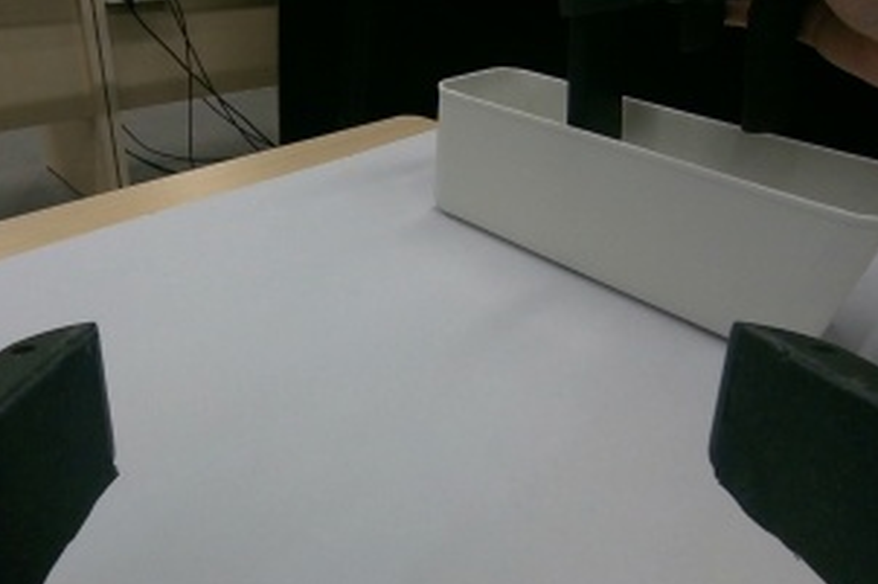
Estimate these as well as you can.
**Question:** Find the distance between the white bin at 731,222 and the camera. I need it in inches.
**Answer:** Approx. 13.2 in

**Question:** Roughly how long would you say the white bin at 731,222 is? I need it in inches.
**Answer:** Approx. 10.2 in

